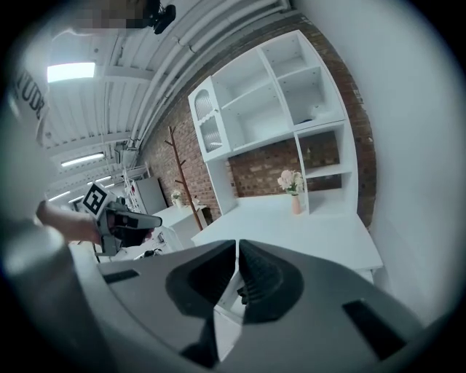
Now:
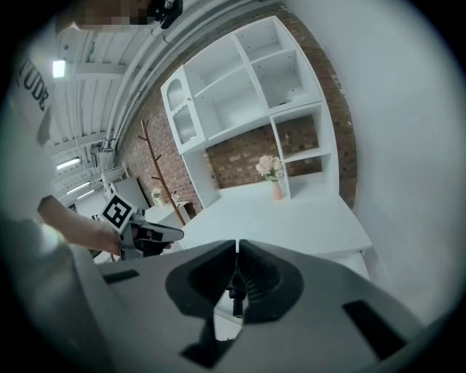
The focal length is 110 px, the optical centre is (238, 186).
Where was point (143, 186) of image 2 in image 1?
[163, 186]
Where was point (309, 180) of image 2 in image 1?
[328, 196]
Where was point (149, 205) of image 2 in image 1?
[167, 205]
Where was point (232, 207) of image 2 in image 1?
[250, 217]
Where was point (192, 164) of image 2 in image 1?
[215, 171]
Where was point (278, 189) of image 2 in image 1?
[297, 203]
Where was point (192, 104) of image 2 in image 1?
[219, 115]
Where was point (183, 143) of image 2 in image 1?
[208, 151]
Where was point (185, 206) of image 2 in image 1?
[202, 210]
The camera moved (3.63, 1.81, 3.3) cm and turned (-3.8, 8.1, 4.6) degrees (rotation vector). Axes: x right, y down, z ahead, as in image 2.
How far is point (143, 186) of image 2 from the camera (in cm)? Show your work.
In image 1: (163, 186)
Lens distortion: too large to triangulate
Depth by eye ~ 198.8 cm
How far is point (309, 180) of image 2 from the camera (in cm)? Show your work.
In image 1: (328, 196)
Lens distortion: too large to triangulate
Depth by eye ~ 72.9 cm
